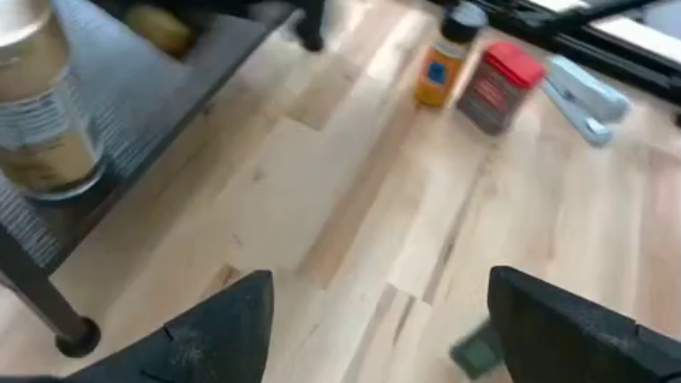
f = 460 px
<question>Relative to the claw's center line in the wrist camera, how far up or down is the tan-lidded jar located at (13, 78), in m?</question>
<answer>0.041 m up.</answer>
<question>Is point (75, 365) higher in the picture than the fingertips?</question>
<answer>No.</answer>
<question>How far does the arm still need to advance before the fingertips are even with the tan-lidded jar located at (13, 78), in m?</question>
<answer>0.114 m.</answer>
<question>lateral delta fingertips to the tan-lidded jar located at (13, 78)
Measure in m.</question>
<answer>0.154 m to the left.</answer>
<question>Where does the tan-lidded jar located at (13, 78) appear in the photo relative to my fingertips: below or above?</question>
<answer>Above.</answer>
